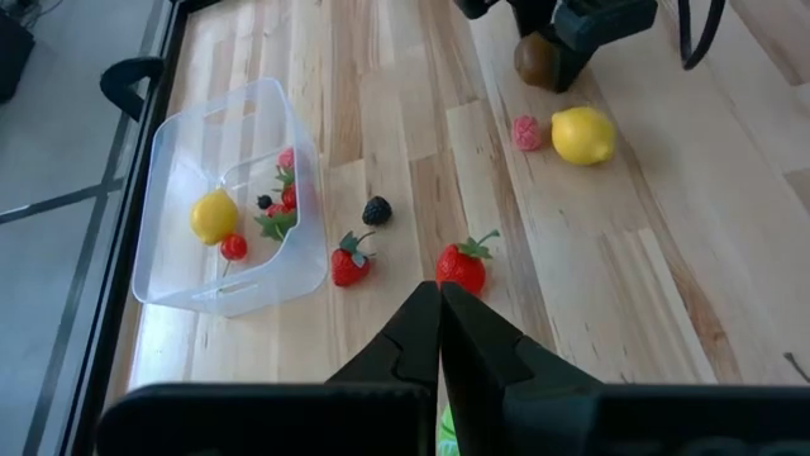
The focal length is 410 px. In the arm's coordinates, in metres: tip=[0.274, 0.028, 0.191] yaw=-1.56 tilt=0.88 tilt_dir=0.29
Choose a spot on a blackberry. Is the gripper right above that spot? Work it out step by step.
Blackberry: at (376, 210)
Going straight down, the gripper lands at: (515, 389)
Error right in the picture: about -0.097 m
Error up in the picture: about 0.144 m
Picture right, in the arm's axes = (cos(yaw), sin(yaw)) = (cos(-1.56), sin(-1.56)) = (0.011, -1.000)
Picture up, in the arm's axes = (-sin(yaw), cos(yaw)) = (1.000, 0.011)
Move = error right * picture right + error up * picture up = -0.097 * (0.011, -1.000) + 0.144 * (1.000, 0.011) = (0.143, 0.099) m
New position = tip + move = (0.274, 0.028) + (0.143, 0.099) = (0.417, 0.127) m
Distance to move = sqrt(0.143^2 + 0.099^2) = 0.174 m
Lined up (within 0.02 m)? 0.174 >= 0.02, so no
